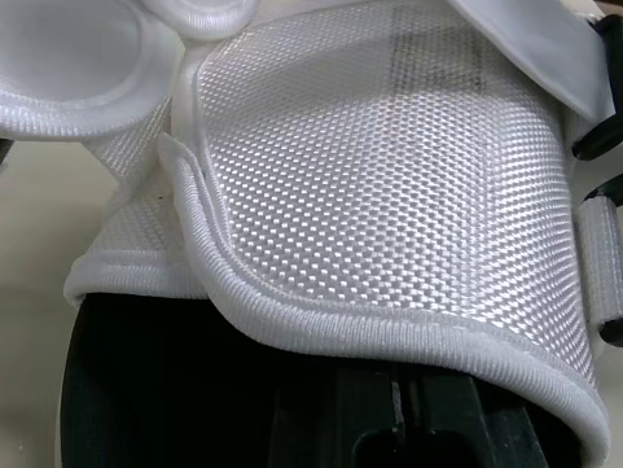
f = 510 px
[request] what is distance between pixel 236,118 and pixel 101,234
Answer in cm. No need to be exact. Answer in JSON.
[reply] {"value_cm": 3}
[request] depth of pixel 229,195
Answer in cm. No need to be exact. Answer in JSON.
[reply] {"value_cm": 8}
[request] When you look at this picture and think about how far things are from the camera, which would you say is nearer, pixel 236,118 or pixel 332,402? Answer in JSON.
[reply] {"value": "pixel 332,402"}
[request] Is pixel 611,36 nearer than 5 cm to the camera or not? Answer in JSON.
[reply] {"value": false}
